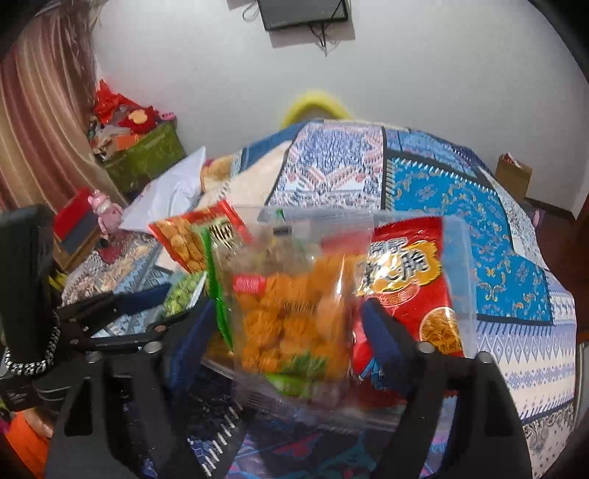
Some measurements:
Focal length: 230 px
farther from camera (the surface at (373,67) vs the surface at (126,98)) = the surface at (126,98)
farther from camera (the surface at (359,293) vs the surface at (162,142)) = the surface at (162,142)
farther from camera (the surface at (465,200) vs the surface at (406,255)) = the surface at (465,200)
range to the surface at (228,291) = 14.2 cm
